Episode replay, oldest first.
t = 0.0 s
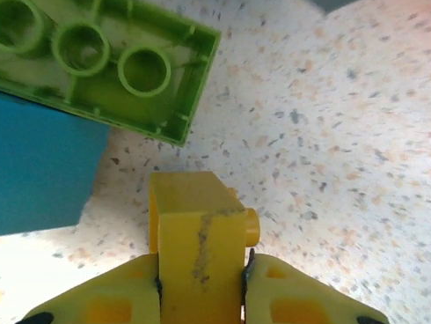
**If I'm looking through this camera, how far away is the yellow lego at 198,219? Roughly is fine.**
8 centimetres

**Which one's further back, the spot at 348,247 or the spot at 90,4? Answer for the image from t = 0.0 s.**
the spot at 348,247

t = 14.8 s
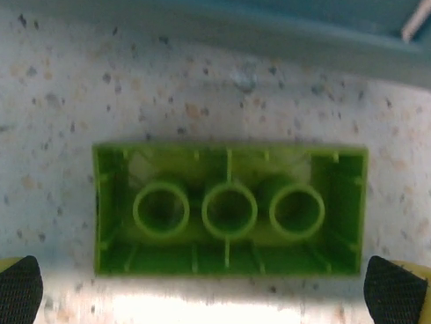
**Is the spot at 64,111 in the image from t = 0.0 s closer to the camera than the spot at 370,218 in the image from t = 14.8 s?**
yes

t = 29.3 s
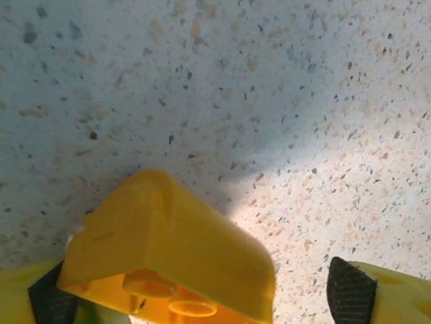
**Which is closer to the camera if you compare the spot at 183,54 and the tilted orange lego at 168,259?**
the tilted orange lego at 168,259

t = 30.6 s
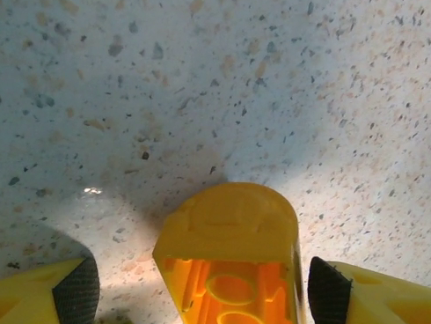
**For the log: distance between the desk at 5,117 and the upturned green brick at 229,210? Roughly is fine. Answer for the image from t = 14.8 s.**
7 centimetres

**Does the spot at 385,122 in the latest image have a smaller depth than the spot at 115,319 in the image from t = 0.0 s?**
no

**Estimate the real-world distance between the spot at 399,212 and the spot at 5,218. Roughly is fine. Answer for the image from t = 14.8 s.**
12 centimetres

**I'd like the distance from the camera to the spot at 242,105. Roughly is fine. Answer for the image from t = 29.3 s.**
11 centimetres

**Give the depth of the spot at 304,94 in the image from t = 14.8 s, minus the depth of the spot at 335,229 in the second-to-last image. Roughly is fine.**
-5 centimetres

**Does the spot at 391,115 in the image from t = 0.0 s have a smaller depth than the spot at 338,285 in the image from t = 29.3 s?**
no

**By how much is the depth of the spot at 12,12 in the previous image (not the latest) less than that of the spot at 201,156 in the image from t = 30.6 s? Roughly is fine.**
3 centimetres

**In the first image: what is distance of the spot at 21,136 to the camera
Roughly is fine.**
7 centimetres

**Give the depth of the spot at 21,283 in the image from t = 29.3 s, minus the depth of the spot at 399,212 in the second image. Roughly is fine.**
-4 centimetres

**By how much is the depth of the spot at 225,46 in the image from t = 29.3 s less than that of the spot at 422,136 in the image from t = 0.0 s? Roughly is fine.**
4 centimetres

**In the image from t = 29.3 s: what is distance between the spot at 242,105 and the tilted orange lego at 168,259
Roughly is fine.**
6 centimetres

